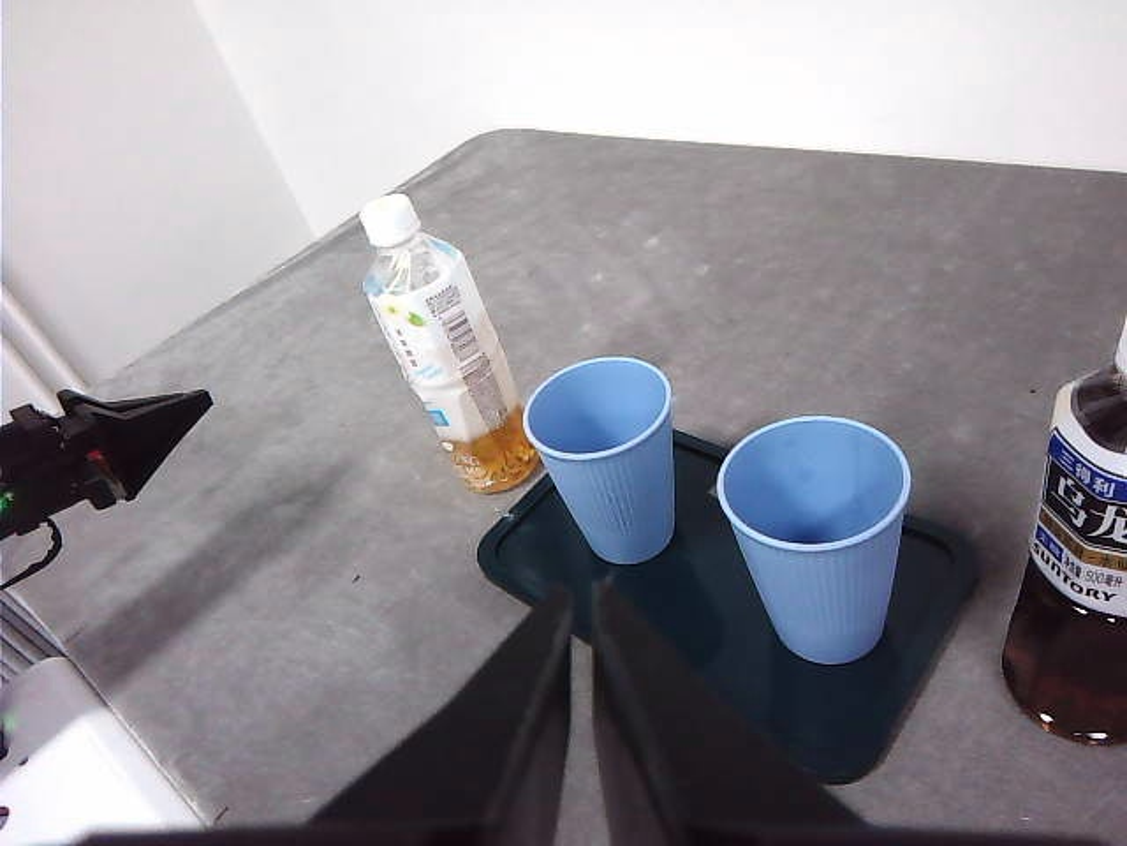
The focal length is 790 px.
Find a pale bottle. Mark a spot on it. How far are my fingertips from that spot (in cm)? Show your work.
Where the fingertips would meet: at (583, 611), depth ≈ 12.3 cm
Pale bottle: at (442, 346), depth ≈ 46.7 cm
Forward = object depth - fingertip depth = 46.7 - 12.3 = 34.4 cm
Right of the fingertips ≈ -8.0 cm
Down from the fingertips ≈ -7.3 cm
Straight-line distance = √(forward² + right² + down²) = √(34.4² + (-8.0)² + (-7.3)²) = 36.1 cm
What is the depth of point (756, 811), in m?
0.067
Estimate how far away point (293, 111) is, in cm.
132.3
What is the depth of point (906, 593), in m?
0.422
